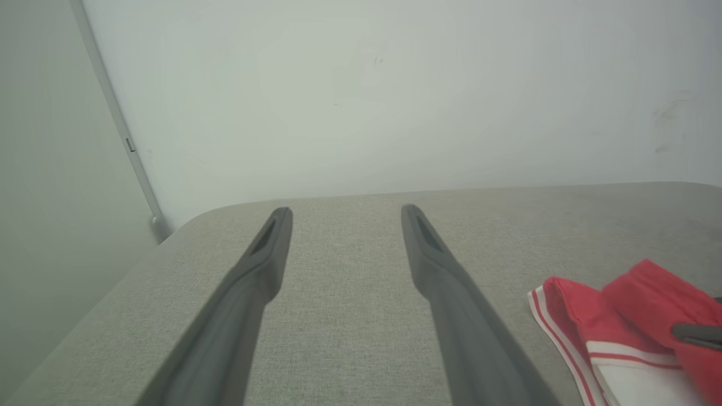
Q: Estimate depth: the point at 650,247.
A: 335 millimeters
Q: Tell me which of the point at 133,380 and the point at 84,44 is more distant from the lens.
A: The point at 84,44
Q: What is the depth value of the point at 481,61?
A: 628 millimeters
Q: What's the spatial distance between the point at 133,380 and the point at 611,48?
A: 1003 millimeters
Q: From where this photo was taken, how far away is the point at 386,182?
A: 747 millimeters
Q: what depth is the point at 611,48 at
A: 608 millimeters
